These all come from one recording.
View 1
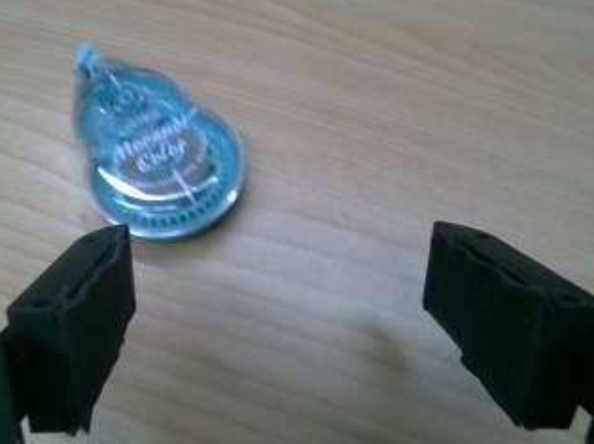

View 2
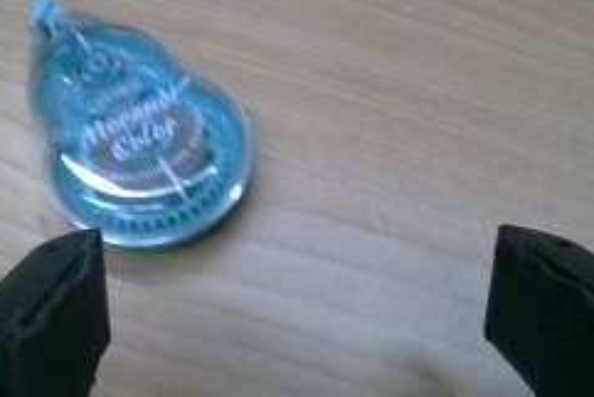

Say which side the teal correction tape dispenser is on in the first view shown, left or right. Left.
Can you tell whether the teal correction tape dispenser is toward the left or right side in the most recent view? Left.
